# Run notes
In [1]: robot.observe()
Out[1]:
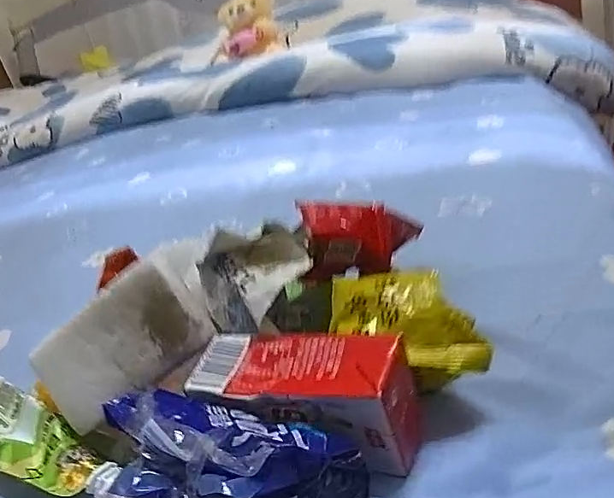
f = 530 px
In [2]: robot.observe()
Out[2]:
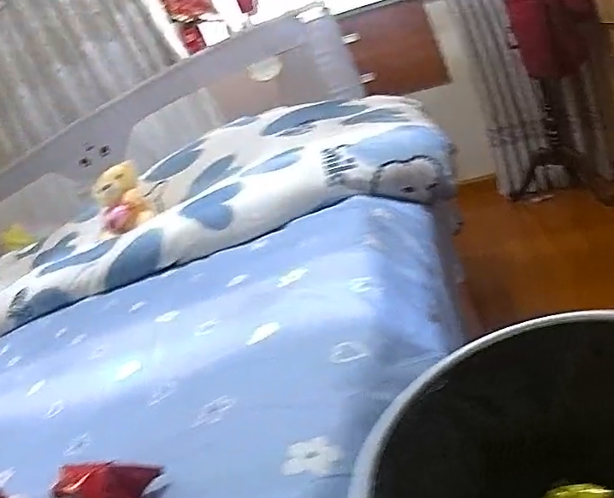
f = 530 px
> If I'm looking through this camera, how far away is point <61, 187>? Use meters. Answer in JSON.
{"value_m": 1.84}
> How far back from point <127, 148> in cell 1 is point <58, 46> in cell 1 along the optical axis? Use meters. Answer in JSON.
{"value_m": 0.88}
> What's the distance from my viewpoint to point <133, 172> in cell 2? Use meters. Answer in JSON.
{"value_m": 1.33}
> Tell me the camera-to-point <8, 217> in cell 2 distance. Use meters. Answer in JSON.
{"value_m": 1.94}
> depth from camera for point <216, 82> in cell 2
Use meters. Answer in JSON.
{"value_m": 1.59}
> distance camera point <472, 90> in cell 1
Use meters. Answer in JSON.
{"value_m": 0.80}
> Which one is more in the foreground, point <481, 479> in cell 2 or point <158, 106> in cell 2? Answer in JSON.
{"value": "point <481, 479> in cell 2"}
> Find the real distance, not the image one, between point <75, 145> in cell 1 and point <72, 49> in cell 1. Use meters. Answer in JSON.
{"value_m": 0.92}
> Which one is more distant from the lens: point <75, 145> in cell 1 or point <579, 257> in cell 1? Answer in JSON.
{"value": "point <75, 145> in cell 1"}
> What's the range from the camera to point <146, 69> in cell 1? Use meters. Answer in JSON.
{"value_m": 1.42}
